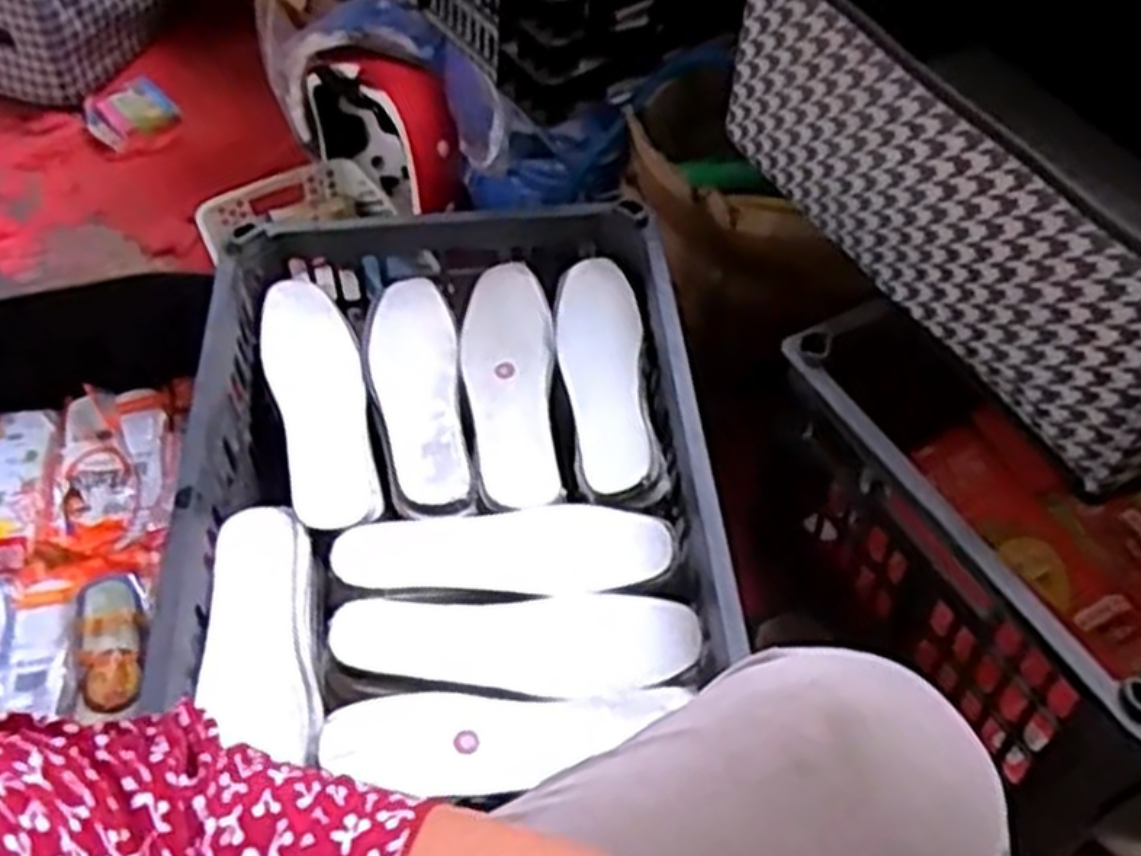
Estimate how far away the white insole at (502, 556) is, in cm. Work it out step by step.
Edges: (330, 550), (675, 550)
True span ≈ 23.0 cm
Apparent span = 675 − 330 = 345 px
Focal length ≈ 1130 px
Distance from the camera = focal length × true span / apparent span = 1130 × 23.0 / 345 = 75.3 cm
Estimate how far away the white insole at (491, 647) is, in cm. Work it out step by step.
Edges: (328, 647), (703, 647)
True span ≈ 23.4 cm
Apparent span = 703 − 328 = 375 px
Distance from the camera = focal length × true span / apparent span = 1130 × 23.4 / 375 = 70.5 cm
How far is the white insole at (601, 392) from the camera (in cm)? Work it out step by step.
Edges: (589, 258), (618, 499)
True span ≈ 18.2 cm
Apparent span = √((618 − 589)² + (499 − 258)²) = 243 px
Distance from the camera = focal length × true span / apparent span = 1130 × 18.2 / 243 = 84.6 cm
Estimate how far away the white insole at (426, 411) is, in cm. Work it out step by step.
Edges: (403, 278), (430, 514)
True span ≈ 17.7 cm
Apparent span = √((430 − 403)² + (514 − 278)²) = 238 px
Distance from the camera = focal length × true span / apparent span = 1130 × 17.7 / 238 = 84.0 cm
